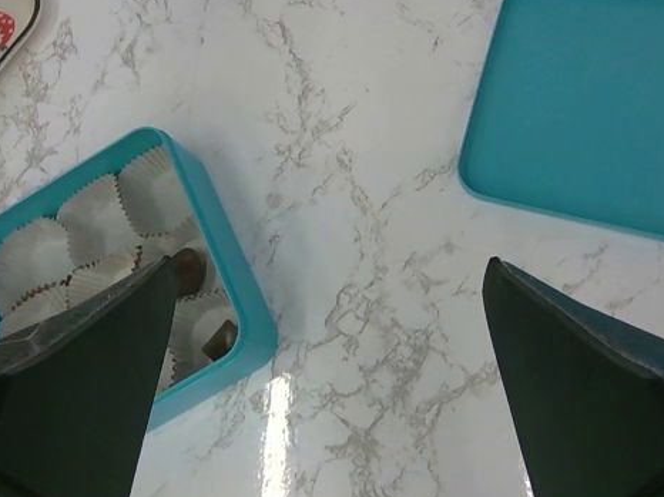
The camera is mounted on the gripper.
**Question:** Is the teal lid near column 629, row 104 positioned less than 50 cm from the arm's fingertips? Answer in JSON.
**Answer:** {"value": true}

